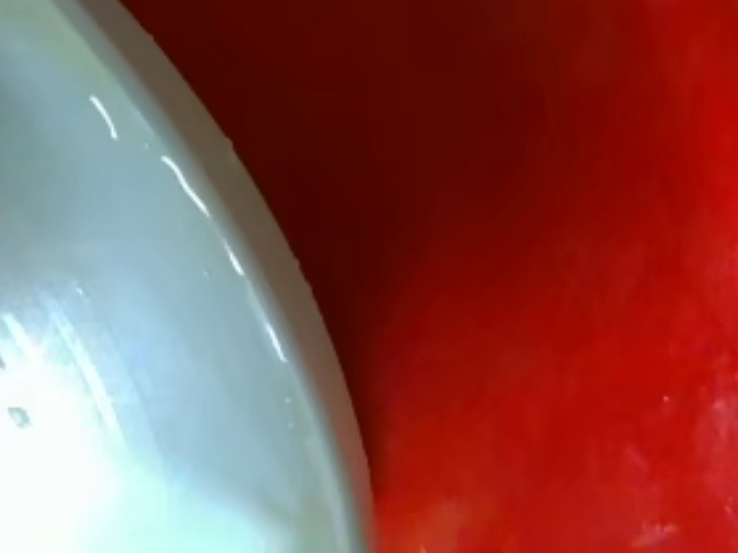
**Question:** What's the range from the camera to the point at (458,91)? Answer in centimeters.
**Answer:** 8.5

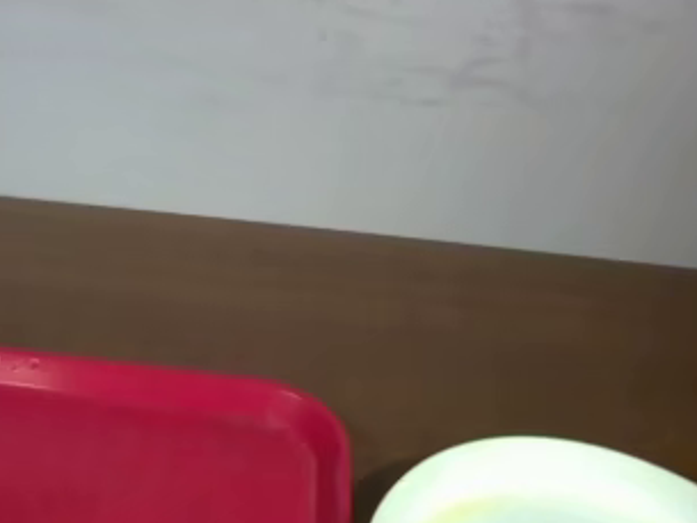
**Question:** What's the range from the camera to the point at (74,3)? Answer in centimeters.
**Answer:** 54.8

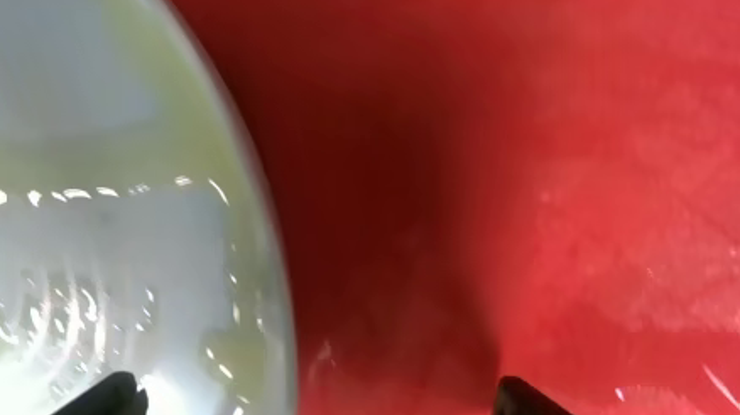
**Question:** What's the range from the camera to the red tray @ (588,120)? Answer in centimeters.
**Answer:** 8.6

